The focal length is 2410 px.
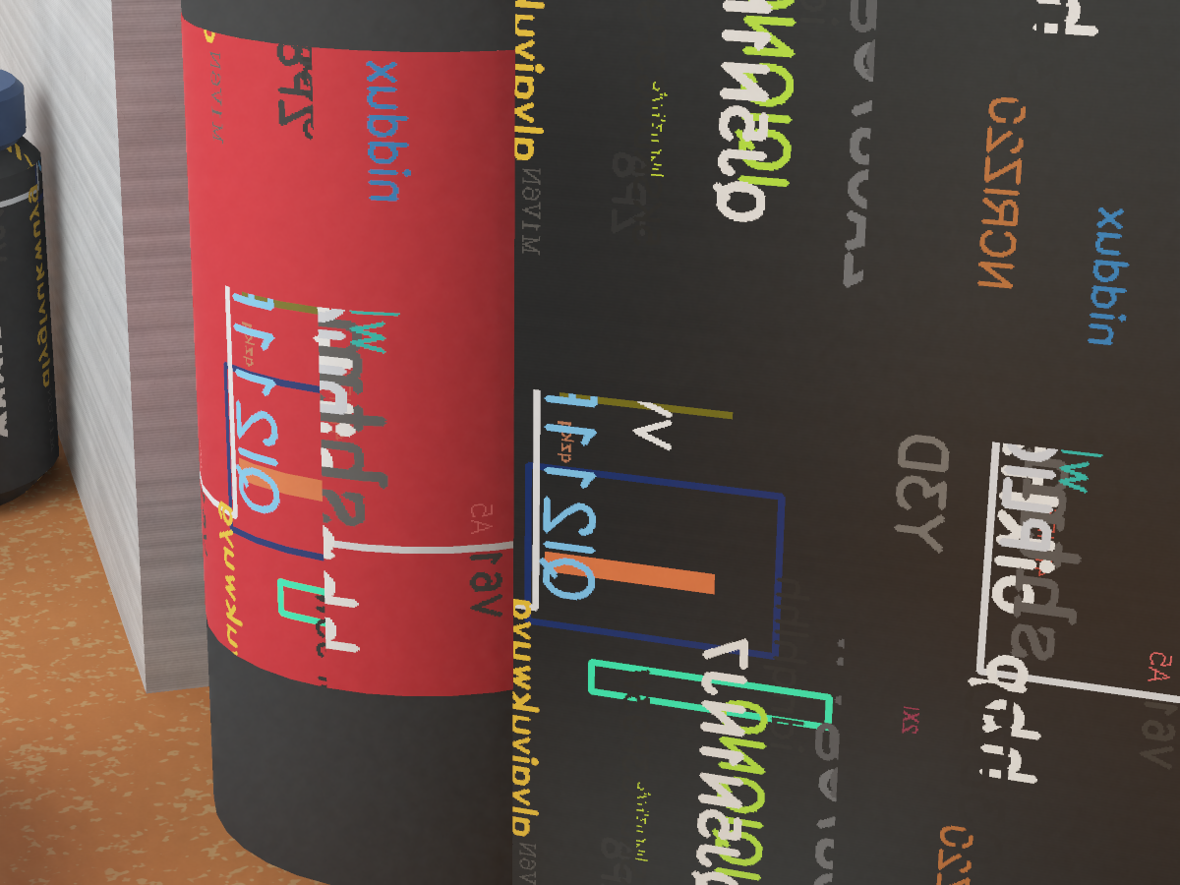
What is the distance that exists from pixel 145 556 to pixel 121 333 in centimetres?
4.8

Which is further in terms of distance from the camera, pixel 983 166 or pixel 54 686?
pixel 54 686

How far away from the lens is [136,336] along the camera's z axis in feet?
1.63

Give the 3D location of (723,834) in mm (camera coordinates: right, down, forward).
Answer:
(17, 50, 307)

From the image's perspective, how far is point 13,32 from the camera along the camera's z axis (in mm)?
719

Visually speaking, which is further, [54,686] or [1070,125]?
[54,686]

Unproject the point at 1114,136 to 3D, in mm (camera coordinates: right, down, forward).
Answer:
(58, -34, 265)

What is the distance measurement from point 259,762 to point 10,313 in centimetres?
21.0

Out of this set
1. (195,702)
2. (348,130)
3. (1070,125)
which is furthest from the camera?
(195,702)

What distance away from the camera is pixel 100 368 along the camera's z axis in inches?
21.91

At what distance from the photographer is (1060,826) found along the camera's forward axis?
0.29 m

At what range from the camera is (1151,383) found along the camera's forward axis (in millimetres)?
272

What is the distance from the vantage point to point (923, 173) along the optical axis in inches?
10.74

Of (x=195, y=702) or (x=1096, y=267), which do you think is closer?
(x=1096, y=267)

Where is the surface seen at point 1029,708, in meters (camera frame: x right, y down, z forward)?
(0.053, 0.032, 0.288)

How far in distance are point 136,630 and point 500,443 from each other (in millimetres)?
149

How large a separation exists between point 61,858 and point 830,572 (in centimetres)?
21.6

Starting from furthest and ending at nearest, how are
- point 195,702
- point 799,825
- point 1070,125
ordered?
1. point 195,702
2. point 799,825
3. point 1070,125

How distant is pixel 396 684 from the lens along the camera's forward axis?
428 millimetres

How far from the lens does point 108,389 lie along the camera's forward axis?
0.54 meters

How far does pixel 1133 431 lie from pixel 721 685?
0.06 meters

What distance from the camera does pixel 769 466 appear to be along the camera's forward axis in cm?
29.0

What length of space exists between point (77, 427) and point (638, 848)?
351mm
